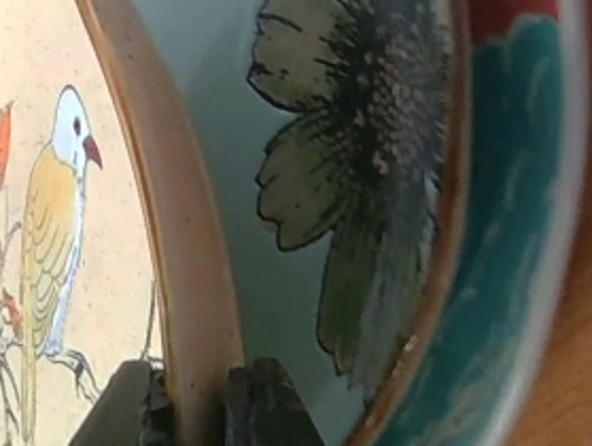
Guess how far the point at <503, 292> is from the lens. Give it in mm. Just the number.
129
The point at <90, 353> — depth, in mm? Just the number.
163
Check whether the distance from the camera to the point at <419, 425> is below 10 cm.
No.
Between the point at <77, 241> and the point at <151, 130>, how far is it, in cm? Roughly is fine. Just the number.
8
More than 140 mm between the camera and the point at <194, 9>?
Yes.
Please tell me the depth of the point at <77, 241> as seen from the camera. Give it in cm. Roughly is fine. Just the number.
16
